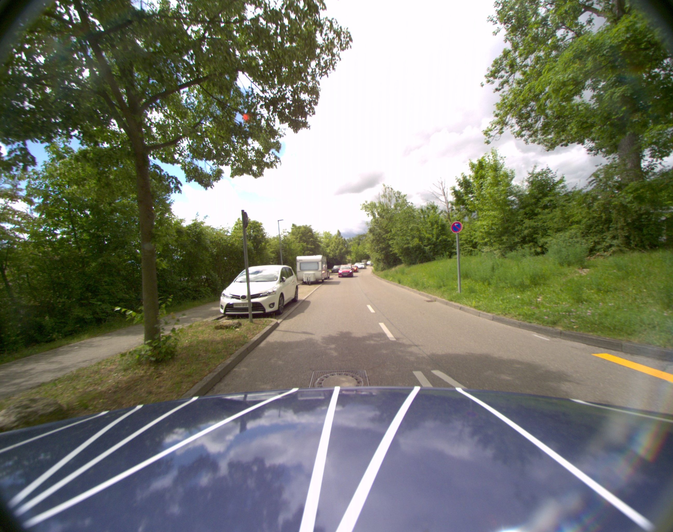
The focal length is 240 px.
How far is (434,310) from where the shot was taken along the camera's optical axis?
8.51m

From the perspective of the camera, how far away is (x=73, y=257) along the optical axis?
6261mm

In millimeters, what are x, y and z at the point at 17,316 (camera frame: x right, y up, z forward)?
(-7240, -1072, 5344)

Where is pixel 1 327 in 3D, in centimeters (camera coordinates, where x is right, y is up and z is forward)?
(-703, -124, 495)

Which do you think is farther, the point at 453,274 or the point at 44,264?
the point at 453,274

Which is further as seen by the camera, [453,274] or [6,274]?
[453,274]

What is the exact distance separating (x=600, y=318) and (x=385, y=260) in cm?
2735

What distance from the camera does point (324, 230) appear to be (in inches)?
2460

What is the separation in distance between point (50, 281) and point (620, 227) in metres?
17.4

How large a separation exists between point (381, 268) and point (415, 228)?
11008 millimetres

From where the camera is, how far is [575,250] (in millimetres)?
8986

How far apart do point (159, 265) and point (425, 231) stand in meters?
20.2

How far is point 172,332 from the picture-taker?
139 inches

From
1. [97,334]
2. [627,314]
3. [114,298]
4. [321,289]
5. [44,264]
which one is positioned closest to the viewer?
[627,314]

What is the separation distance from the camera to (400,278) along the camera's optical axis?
19789 millimetres

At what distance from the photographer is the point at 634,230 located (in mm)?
8378

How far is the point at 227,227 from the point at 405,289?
38.5 ft

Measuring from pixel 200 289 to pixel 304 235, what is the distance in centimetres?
2642

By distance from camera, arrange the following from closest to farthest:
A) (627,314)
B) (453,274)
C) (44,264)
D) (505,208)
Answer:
(627,314) → (44,264) → (453,274) → (505,208)

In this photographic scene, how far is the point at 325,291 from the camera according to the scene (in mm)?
15614

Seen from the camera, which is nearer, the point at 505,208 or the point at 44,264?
the point at 44,264

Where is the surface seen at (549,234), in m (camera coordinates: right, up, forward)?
(10.20, 1.62, 11.40)

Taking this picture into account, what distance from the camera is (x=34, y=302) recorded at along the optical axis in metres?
5.62
